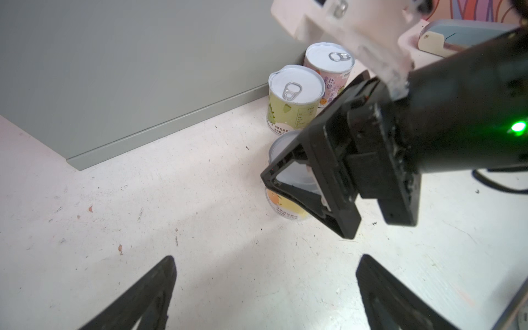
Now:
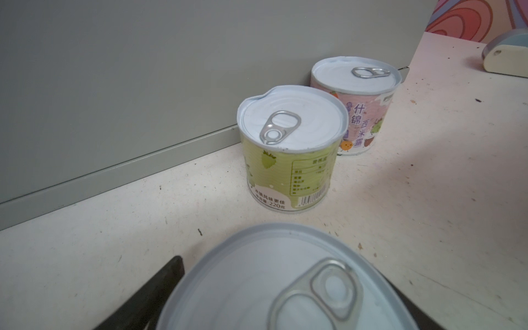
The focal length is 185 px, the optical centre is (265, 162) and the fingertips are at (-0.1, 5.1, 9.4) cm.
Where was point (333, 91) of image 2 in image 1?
[317, 70]
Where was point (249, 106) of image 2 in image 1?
[273, 77]
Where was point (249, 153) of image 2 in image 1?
[275, 105]
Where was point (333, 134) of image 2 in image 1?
[317, 95]
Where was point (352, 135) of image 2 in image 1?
[327, 95]
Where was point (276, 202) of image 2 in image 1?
[286, 132]
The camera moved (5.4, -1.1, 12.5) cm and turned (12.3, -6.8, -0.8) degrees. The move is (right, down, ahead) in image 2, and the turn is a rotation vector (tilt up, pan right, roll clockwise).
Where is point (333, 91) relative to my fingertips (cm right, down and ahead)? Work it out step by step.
Match in image 1: (317, 70)
Lens distortion: small, but non-square pixels can throw off triangulation
Depth by eye ≈ 15.0 cm
Right of the camera ≈ 5.5 cm
Down from the camera ≈ -5.3 cm
Offset = (right, down, depth) − fingertips = (5.5, -5.3, 15.0) − (-0.1, 5.1, 9.4) = (5.6, -10.4, 5.6) cm
Would closing now pinch that exact spot? no
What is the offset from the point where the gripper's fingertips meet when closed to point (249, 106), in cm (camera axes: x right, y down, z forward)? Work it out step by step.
Match in image 1: (273, 77)
Lens distortion: small
With the camera's turn undone = (273, 77) rotated by (-12.3, 6.8, 0.8) degrees = (295, 121)
Shift in x = 295 − 249 = 46 px
Pixels from centre = 295 − 265 = 30 px
Depth = (focal length × move right − pixels from centre × move ahead) / shift = (185 × 5.4 − 30 × 12.5) / 46 = (999 − 375) / 46 = 624 / 46 = 13.6 cm
Right of the camera ≈ -1.2 cm
Down from the camera ≈ -3.9 cm
Offset = (right, down, depth) − fingertips = (-1.2, -3.9, 13.6) − (-0.1, 5.1, 9.4) = (-1.1, -9.0, 4.2) cm
Would closing now pinch that exact spot? no
